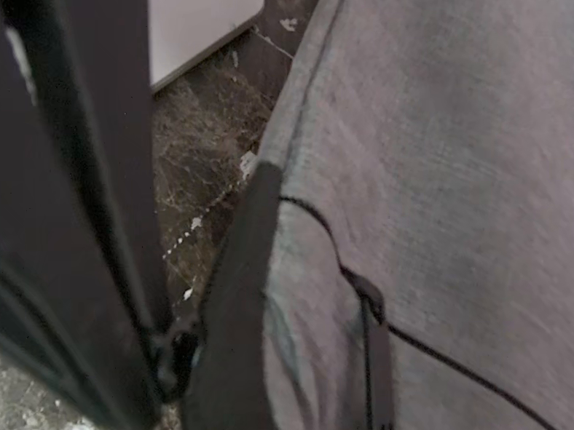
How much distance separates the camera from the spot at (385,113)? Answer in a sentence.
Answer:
The distance between the lens and the spot at (385,113) is 13.7 centimetres.
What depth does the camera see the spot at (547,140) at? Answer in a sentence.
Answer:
The spot at (547,140) lies at roughly 16.7 centimetres from the camera.
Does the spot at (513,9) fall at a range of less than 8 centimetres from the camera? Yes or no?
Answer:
No
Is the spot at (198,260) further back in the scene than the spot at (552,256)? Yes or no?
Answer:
Yes
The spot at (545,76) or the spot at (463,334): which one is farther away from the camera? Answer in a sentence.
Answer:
Comparing the spot at (463,334) and the spot at (545,76), the more distant object is the spot at (545,76).
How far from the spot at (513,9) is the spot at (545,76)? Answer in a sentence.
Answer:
The spot at (545,76) and the spot at (513,9) sit about 2.4 centimetres from each other.
